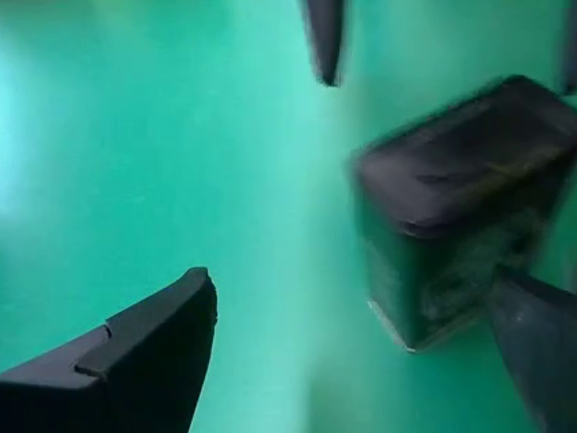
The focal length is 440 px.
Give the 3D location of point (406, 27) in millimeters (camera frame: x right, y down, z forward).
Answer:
(77, -123, 282)

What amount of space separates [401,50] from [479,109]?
175 mm

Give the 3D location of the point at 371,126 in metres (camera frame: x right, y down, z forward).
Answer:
(0.045, -0.049, 0.236)

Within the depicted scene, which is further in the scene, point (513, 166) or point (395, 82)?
point (395, 82)

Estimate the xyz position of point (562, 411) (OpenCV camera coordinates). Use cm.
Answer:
(5.0, 3.5, 7.7)

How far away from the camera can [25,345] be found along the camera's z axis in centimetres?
20.2

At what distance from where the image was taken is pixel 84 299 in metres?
0.210

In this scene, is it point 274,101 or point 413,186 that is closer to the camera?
point 413,186

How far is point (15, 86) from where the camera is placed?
0.334m

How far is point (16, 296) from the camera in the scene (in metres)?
0.219

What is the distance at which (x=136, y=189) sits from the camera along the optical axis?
245 millimetres

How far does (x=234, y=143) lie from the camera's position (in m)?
0.251

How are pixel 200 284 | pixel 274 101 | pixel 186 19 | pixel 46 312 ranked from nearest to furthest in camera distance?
1. pixel 200 284
2. pixel 46 312
3. pixel 274 101
4. pixel 186 19

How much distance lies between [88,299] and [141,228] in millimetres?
42

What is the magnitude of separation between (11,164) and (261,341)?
8.12 inches

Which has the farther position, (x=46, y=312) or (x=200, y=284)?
(x=46, y=312)

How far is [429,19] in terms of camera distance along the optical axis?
28.2 centimetres

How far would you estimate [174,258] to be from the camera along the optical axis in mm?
213

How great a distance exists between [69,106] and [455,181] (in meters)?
0.285

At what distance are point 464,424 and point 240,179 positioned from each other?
0.497 feet

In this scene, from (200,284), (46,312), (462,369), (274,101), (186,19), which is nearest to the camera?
(200,284)

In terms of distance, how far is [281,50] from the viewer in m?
0.294

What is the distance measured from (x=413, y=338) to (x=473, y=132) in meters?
0.079
